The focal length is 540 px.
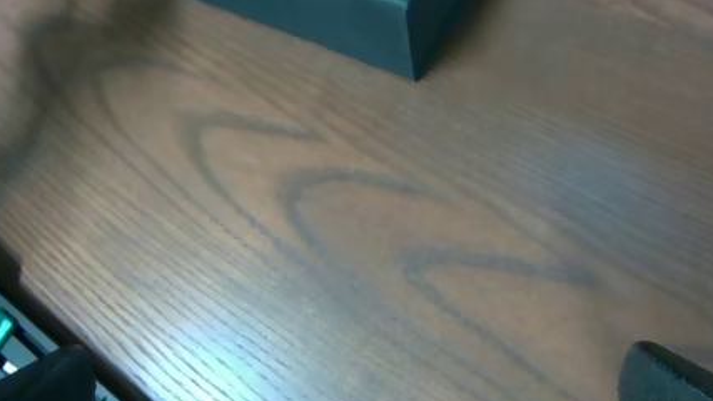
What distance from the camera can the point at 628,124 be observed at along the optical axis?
34.0cm

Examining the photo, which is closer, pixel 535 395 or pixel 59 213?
pixel 535 395

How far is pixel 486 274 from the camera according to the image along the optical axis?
0.33 meters

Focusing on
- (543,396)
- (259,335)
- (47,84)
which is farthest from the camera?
(47,84)

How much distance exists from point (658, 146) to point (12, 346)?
429 millimetres

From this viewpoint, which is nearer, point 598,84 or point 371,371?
point 371,371

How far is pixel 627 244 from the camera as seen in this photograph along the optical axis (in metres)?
0.32

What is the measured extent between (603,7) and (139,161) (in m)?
0.35

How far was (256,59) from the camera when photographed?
0.41m

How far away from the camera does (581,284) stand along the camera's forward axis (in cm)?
31.4

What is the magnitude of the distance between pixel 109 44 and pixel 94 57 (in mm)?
17

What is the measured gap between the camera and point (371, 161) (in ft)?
1.20

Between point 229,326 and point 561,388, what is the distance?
0.20 metres

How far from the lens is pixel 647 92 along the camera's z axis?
13.57 inches

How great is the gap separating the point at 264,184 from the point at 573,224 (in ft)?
0.66

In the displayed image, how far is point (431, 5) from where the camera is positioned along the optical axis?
338 millimetres

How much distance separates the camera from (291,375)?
0.33 meters

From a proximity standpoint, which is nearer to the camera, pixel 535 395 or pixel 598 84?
pixel 535 395

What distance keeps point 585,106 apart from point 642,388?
296 millimetres

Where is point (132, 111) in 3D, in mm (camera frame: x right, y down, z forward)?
(-174, -70, 417)

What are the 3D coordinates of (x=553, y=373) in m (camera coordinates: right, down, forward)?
(0.109, 0.095, 0.302)

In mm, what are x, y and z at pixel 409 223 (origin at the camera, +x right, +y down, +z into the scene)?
(34, 14, 346)

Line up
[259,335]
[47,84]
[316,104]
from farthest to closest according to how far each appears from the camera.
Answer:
1. [47,84]
2. [316,104]
3. [259,335]
